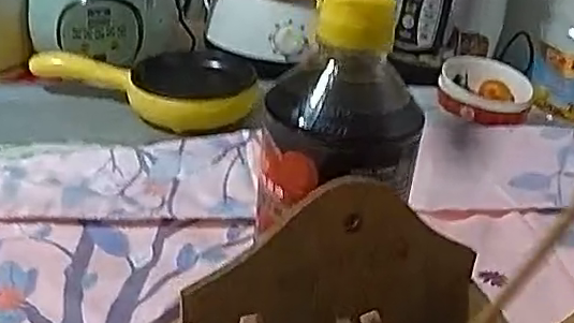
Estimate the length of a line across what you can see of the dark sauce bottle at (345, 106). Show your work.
True span ≈ 7.1 cm
Edge pixels: (263, 106), (418, 106)
Span in pixels = 418 − 263 = 155 px
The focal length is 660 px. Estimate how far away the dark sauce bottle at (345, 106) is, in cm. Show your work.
Distance from the camera = focal length × true span / span in pixels = 660 × 7.1 / 155 = 30.2 cm
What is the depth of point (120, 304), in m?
0.470
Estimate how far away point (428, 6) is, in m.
0.911
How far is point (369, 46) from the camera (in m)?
0.280
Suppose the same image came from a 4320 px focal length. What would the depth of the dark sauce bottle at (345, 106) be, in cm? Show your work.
Distance from the camera = focal length × true span / span in pixels = 4320 × 7.1 / 155 = 197.9 cm
